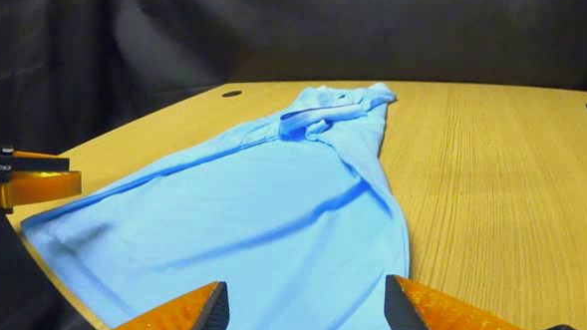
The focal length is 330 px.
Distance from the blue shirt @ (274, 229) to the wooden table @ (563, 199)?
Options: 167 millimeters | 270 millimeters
270 millimeters
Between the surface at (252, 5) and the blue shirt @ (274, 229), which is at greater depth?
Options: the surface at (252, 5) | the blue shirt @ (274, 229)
the surface at (252, 5)
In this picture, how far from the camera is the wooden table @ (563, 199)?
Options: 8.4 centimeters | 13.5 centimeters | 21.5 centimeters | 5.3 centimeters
21.5 centimeters
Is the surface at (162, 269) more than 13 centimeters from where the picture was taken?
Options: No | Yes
Yes
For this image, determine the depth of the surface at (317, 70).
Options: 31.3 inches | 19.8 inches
31.3 inches
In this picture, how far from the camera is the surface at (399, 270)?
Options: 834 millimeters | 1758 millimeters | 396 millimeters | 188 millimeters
188 millimeters
